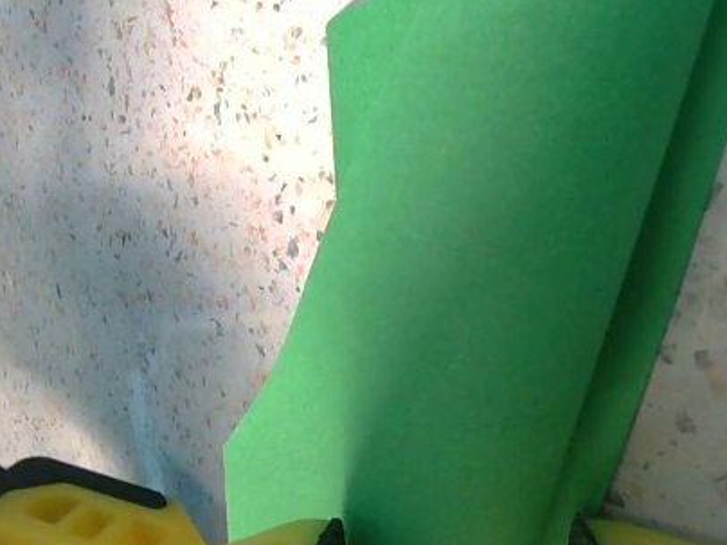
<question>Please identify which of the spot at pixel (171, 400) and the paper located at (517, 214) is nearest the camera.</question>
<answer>the paper located at (517, 214)</answer>
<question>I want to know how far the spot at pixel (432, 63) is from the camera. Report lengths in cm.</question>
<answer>8.2 centimeters</answer>
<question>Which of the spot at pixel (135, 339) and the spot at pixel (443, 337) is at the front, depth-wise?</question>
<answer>the spot at pixel (443, 337)</answer>
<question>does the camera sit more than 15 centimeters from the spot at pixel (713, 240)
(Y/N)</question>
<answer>N</answer>
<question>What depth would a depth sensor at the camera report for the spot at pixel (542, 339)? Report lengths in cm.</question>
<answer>8.0 centimeters</answer>
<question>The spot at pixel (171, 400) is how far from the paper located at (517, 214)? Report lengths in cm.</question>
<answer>13.5 centimeters</answer>
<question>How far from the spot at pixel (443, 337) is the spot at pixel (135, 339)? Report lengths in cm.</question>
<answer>13.6 centimeters</answer>
